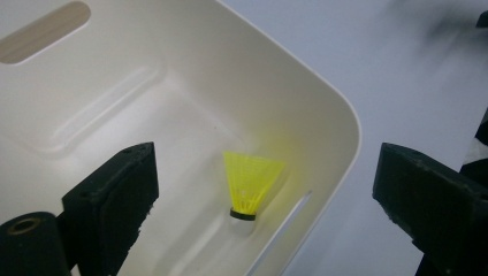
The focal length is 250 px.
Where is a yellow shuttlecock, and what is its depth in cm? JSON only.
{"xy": [251, 185], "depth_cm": 25.2}
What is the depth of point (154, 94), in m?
0.308
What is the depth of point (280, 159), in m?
0.271
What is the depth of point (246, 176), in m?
0.255
